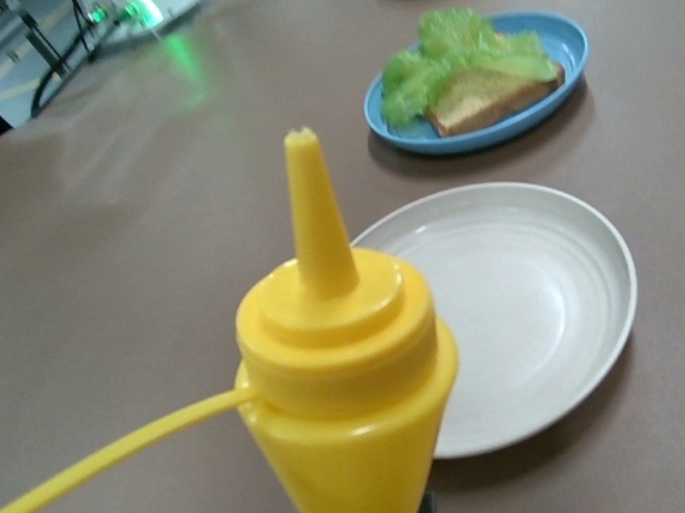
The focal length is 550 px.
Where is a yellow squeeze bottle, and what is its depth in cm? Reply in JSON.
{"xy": [350, 368], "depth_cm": 8.8}
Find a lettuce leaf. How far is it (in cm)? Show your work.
Pixel: (458, 37)
Opposite edges: (382, 78), (533, 32)
Size in pixels = sqrt((533 - 382)^2 + (78 - 32)^2) = 158 px
Physical size: about 13.9 cm
Distance = focal length * physical size / size in pixels = 550 * 13.9 / 158 = 48.4 cm
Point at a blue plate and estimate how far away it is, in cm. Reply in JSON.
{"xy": [565, 42], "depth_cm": 46.5}
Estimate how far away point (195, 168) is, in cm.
57.7
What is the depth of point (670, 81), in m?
0.42
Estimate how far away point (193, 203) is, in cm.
53.4
